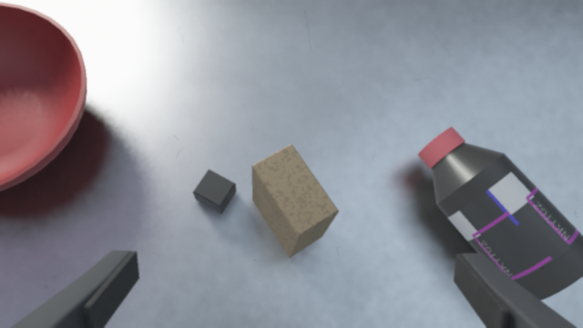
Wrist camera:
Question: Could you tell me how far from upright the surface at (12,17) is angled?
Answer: 21°

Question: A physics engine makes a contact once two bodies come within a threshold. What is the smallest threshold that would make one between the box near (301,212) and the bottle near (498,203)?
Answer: 0.078 metres

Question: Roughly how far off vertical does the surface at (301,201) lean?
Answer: 90°

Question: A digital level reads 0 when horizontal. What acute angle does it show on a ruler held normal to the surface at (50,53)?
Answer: 41°

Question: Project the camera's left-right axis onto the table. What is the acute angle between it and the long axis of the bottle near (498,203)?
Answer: 54°

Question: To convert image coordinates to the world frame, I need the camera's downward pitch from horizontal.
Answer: 66°

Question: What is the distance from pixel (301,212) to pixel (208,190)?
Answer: 0.077 metres

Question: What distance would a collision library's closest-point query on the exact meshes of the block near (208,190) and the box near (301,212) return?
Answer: 0.013 metres

